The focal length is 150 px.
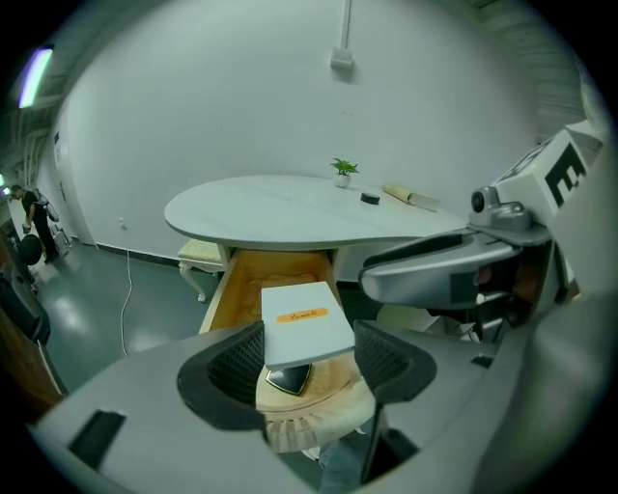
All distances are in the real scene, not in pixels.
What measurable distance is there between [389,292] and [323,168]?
0.70 metres

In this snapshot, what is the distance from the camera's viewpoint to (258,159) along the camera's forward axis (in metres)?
0.62

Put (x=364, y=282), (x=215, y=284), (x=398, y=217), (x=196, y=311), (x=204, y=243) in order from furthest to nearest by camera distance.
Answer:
(x=215, y=284)
(x=196, y=311)
(x=204, y=243)
(x=398, y=217)
(x=364, y=282)

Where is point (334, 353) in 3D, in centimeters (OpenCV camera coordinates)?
(1.7, 6.7, 8.1)

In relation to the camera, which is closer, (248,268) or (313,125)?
(248,268)

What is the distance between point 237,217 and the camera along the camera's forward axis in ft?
0.62

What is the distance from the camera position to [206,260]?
0.61m

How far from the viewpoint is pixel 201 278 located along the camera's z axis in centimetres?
102.5

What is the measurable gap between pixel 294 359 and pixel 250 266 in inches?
12.89

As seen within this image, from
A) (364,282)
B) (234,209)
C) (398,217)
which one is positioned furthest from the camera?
(398,217)

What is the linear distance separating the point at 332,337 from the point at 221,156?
34.24 inches

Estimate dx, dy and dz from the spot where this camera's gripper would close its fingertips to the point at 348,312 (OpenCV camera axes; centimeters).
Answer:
(29.3, 41.4, 89.2)

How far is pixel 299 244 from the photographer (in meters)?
0.15

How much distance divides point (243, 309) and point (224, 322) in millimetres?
83

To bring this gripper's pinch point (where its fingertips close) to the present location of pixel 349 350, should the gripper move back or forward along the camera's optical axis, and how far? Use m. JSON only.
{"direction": "back", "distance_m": 0.025}

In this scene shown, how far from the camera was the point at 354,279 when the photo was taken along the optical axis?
3.720ft

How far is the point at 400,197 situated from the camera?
48.1 cm

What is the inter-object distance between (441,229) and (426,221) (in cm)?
4.4

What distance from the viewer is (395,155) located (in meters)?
0.59

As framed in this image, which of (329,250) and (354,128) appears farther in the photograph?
(354,128)

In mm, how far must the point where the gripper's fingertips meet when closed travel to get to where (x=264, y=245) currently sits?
86

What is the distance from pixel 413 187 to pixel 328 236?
32.25 inches

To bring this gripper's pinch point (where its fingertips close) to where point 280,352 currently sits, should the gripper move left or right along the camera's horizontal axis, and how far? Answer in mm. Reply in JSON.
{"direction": "left", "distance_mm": 25}

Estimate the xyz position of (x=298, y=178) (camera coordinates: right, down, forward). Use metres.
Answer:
(-0.035, -0.289, 0.563)

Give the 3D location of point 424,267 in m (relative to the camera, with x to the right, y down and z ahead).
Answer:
(0.070, 0.011, 0.073)

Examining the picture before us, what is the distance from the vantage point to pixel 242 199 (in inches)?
10.54
